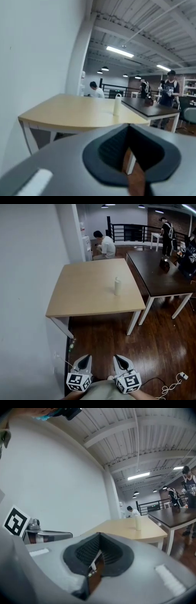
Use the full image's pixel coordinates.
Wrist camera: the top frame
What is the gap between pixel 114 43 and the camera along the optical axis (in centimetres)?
309.1

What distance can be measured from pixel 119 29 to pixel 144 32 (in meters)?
0.85

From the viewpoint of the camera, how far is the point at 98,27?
1810 millimetres

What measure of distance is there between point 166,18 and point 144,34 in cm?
97.2

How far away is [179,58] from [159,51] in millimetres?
1564

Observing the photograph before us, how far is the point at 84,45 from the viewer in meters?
1.72

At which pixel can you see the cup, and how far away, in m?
(117,104), 0.717 m

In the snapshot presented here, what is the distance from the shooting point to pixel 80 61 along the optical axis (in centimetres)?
178.9

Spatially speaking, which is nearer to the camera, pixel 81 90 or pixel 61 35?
pixel 61 35

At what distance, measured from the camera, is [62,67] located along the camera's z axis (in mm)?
1334

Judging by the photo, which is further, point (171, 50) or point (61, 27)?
point (171, 50)

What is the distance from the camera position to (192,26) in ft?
1.83

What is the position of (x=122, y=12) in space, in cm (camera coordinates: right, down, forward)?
(40.6, -210.6, 130.1)

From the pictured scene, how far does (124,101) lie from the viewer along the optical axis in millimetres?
1400

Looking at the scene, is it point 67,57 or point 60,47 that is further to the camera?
point 67,57

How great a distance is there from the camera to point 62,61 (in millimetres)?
1232

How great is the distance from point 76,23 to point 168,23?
87.61 inches

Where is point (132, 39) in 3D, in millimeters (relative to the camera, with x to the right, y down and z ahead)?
(944, -1791, 1933)
